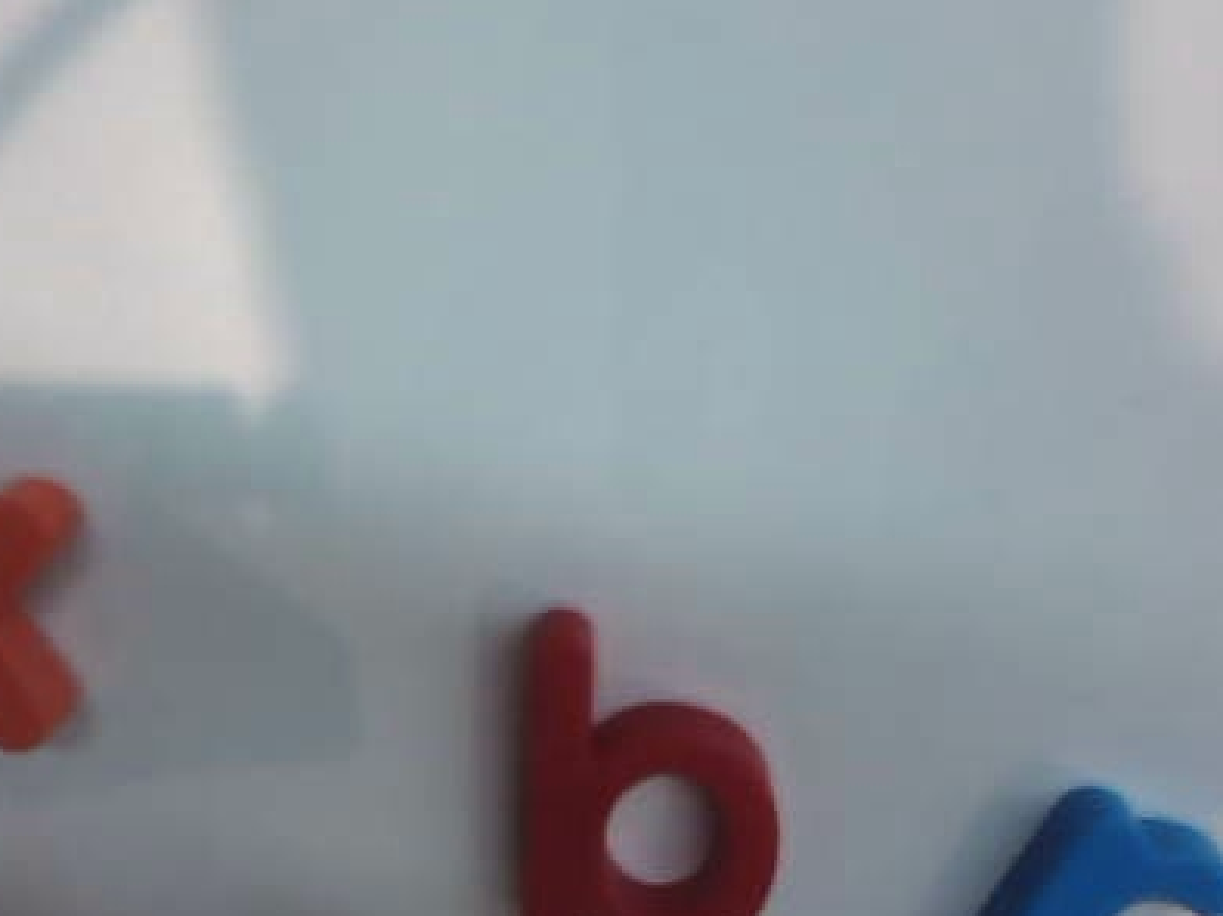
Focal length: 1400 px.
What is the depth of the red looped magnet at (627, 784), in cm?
12.5
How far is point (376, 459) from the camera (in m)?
0.12
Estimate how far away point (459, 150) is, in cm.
11.2
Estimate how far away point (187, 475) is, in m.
0.12
